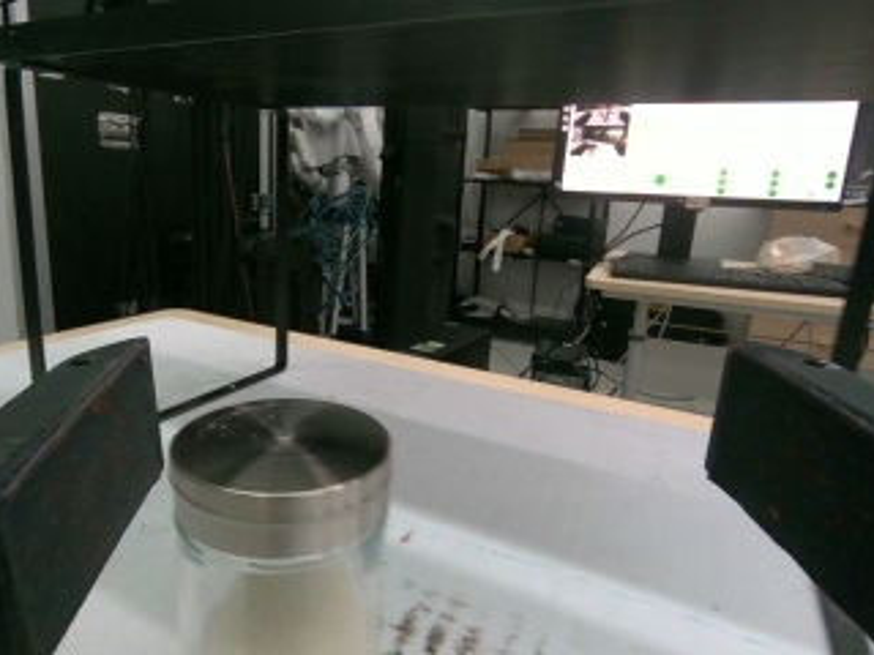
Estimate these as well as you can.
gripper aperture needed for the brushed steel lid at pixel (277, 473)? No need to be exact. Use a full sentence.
The span of the brushed steel lid at pixel (277, 473) from edge to edge is 4 cm.
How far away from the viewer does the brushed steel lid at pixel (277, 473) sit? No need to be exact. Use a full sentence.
The estimated depth of the brushed steel lid at pixel (277, 473) from the camera is 11 cm.
